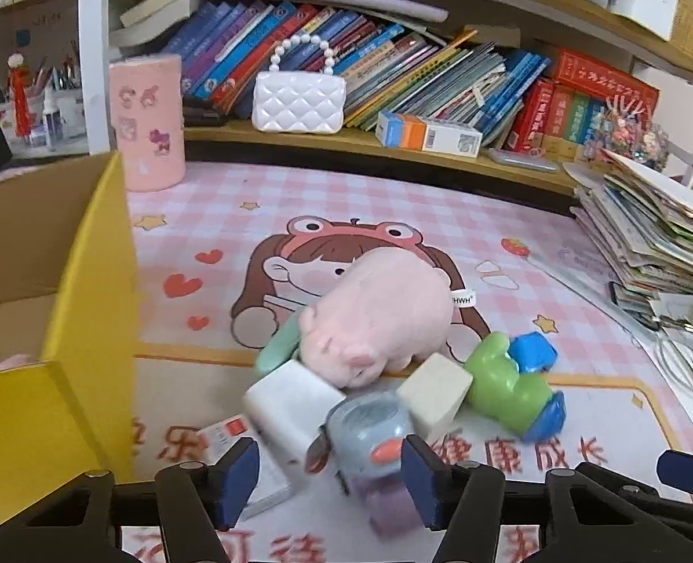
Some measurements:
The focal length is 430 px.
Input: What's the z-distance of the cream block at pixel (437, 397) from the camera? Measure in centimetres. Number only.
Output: 24.0
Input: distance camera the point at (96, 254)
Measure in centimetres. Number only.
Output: 19.8
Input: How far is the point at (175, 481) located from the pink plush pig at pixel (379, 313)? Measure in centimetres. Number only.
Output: 18.9
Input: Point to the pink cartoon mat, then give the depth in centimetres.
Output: (409, 194), 57.3 centimeters
